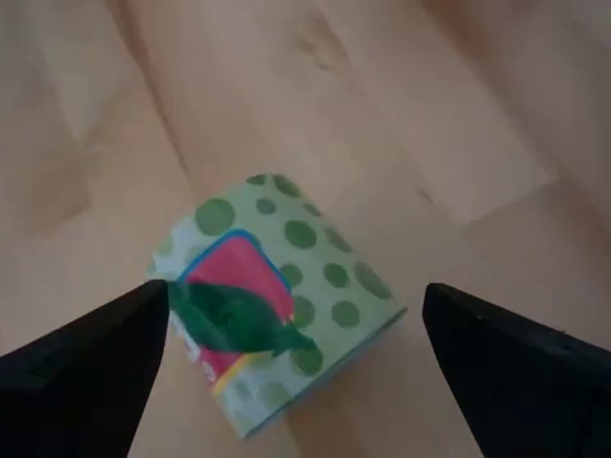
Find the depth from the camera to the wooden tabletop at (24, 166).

19.5cm

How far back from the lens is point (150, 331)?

8.8cm

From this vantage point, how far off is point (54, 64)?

21.1cm

